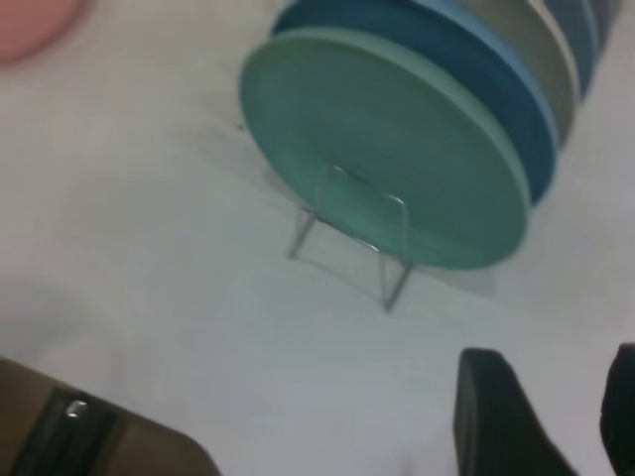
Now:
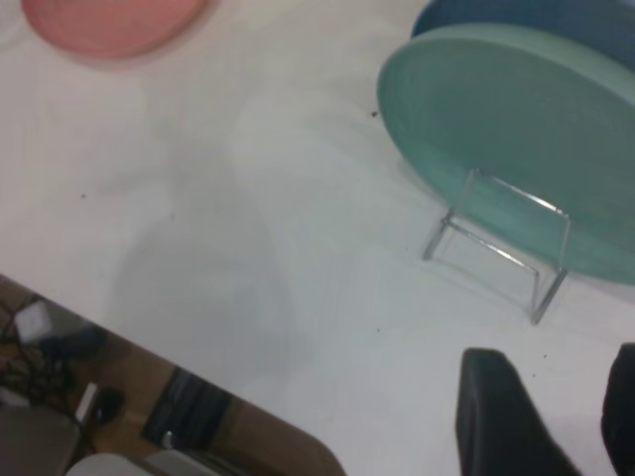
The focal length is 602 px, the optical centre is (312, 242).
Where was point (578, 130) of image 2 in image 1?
[409, 123]
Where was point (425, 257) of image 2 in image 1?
[290, 255]
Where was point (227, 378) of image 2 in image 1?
[92, 381]
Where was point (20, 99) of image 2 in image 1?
out of view
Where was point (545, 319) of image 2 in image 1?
[397, 308]
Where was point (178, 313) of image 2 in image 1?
[38, 320]
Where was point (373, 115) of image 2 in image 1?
[240, 128]
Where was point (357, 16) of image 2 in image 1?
[223, 37]
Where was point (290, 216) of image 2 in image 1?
[158, 220]
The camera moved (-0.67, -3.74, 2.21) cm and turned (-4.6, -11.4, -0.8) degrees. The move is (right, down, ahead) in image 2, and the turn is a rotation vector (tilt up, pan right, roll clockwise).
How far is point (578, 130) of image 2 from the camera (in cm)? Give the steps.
Same point in image 1: (409, 123)
Lens distortion: small
Without the rotation = (409, 123) rotated by (4.6, 11.4, 0.8) degrees = (543, 66)
Shift in y = 66 - 130 = -64 px
Pixels from centre = 66 - 242 = -176 px
Depth = (focal length * move down - pixels from centre * move ahead) / shift = (602 * (-3.74) - (-176) * 2.21) / (-64) = (-2251.48 - (-388.96)) / (-64) = -1862.52 / (-64) = 29.1 cm
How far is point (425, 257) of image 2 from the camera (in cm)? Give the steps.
Same point in image 1: (290, 255)
Lens distortion: small
Without the rotation = (290, 255) rotated by (4.6, 11.4, 0.8) degrees = (411, 207)
Shift in y = 207 - 257 = -50 px
Pixels from centre = 207 - 242 = -35 px
Depth = (focal length * move down - pixels from centre * move ahead) / shift = (602 * (-3.74) - (-35) * 2.21) / (-50) = (-2251.48 - (-77.35)) / (-50) = -2174.13 / (-50) = 43.5 cm
